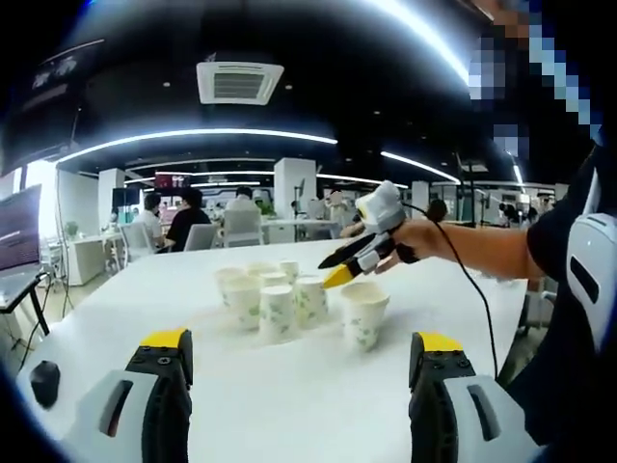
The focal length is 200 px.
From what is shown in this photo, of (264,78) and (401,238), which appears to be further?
(264,78)

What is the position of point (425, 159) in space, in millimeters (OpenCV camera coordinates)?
(3154, -2162, 4414)

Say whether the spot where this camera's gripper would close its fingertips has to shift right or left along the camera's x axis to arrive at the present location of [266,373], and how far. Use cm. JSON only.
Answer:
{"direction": "left", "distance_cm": 5.0}

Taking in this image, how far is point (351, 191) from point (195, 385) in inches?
208.98

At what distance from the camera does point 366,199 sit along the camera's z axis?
334 millimetres

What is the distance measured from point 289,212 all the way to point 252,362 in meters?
4.77

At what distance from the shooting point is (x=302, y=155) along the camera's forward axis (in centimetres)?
516.5

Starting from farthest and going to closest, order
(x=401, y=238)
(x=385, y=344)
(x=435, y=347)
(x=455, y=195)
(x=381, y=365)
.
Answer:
1. (x=455, y=195)
2. (x=401, y=238)
3. (x=385, y=344)
4. (x=381, y=365)
5. (x=435, y=347)

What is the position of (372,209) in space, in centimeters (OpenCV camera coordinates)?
(11.1, -5.3, 32.6)

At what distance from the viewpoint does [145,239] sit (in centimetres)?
190.3

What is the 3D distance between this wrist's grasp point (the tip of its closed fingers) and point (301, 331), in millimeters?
236

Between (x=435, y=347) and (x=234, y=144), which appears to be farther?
(x=234, y=144)

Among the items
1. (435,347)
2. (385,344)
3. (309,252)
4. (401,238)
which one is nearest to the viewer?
(435,347)

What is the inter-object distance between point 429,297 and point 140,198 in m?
4.41

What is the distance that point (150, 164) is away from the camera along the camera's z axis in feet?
13.87

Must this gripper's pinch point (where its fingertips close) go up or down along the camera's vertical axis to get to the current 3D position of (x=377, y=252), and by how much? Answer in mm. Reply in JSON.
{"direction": "up", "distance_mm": 33}

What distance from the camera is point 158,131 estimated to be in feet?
9.37

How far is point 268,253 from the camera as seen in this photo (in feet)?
3.24

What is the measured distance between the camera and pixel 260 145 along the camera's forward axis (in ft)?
14.66

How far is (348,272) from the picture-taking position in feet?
1.07

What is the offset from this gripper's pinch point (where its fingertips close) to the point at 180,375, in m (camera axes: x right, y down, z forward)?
(-0.049, 0.005, -0.066)

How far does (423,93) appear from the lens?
6.521 feet

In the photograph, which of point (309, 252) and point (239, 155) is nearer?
point (309, 252)

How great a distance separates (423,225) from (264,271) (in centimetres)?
32.4

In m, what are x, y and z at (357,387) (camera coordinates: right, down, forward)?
(0.062, 0.178, 0.198)

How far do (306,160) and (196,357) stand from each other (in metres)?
5.29

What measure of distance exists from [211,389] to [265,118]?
151.79 inches
